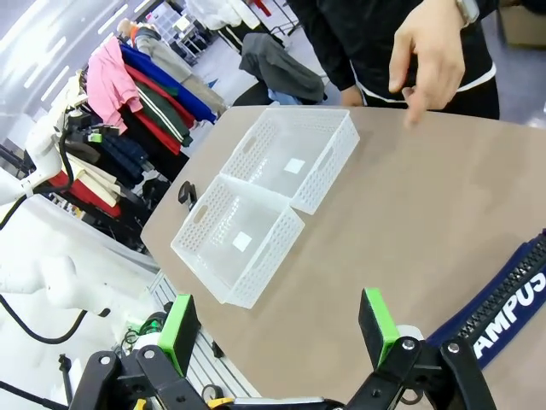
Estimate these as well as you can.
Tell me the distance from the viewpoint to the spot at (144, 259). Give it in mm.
2437
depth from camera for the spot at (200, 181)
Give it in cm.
97
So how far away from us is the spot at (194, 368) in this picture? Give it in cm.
75
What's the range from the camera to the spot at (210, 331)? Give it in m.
0.60
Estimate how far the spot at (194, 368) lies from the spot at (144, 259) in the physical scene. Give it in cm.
190
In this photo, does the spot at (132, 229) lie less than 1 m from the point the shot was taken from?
no
